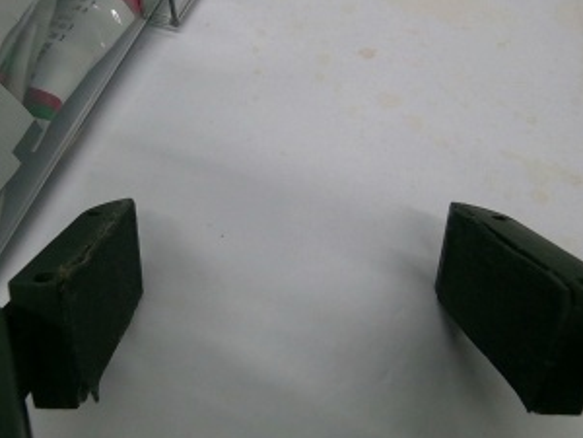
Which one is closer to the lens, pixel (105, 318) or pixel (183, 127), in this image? Looking at pixel (105, 318) and pixel (183, 127), the camera sits closer to pixel (105, 318).
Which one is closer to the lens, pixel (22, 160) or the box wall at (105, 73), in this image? Looking at pixel (22, 160) and the box wall at (105, 73), the camera sits closer to pixel (22, 160).
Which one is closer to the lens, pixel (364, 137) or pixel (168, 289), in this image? Looking at pixel (364, 137) and pixel (168, 289), the camera sits closer to pixel (168, 289).
